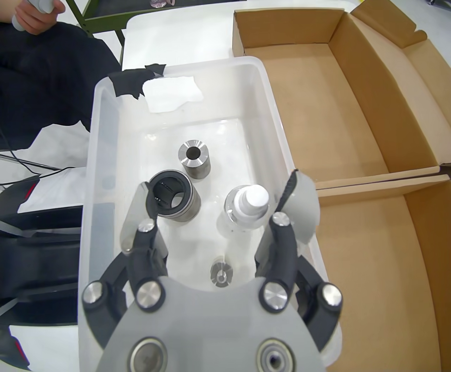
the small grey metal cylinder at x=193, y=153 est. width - 3.5 cm
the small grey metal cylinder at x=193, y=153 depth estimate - 21.3 cm
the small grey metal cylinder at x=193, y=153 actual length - 5.4 cm
